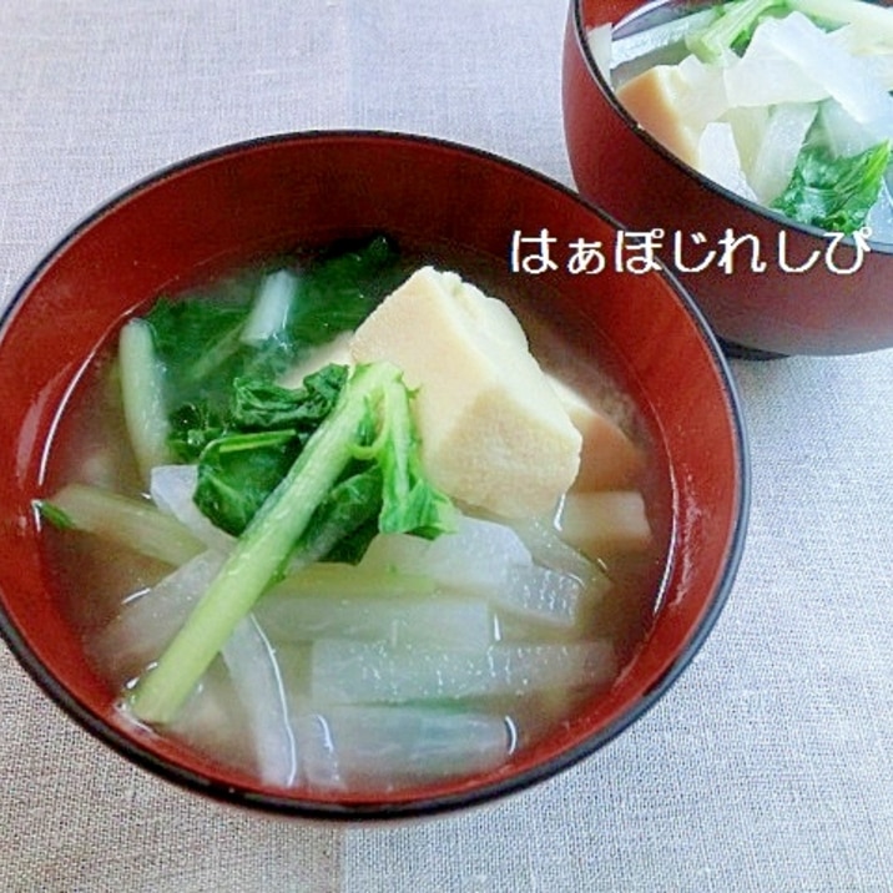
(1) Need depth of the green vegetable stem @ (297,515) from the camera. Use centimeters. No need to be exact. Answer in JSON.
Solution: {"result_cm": 25}
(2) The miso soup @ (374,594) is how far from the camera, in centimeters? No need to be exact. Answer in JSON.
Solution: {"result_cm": 25}
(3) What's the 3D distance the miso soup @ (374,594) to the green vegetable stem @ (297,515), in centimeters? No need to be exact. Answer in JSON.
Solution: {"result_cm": 2}
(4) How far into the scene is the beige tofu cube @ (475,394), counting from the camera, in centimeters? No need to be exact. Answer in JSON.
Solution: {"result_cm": 25}
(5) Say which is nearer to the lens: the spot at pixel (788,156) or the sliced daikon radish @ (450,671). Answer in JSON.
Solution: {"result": "sliced daikon radish @ (450,671)"}
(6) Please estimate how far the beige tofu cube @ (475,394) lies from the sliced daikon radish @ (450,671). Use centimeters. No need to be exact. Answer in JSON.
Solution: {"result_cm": 4}
